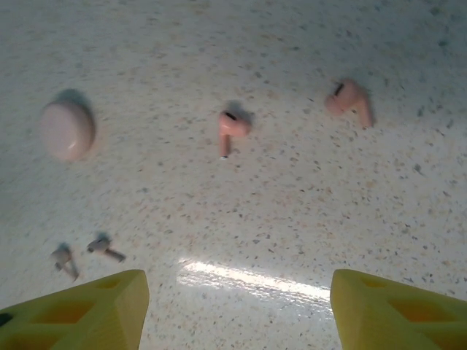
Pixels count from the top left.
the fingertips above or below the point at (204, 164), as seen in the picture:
Below.
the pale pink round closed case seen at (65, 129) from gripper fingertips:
0.20 meters.
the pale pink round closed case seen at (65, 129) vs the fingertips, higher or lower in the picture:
Higher.
